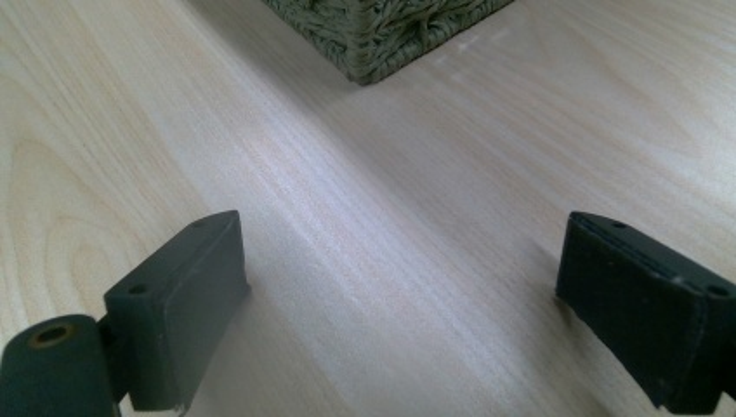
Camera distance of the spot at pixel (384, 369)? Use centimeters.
11.8 cm
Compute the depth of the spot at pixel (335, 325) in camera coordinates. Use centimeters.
12.5 cm
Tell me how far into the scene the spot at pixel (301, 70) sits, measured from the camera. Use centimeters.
18.8 cm
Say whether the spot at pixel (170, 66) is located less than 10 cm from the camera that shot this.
no
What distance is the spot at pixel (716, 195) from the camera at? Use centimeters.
14.3 cm
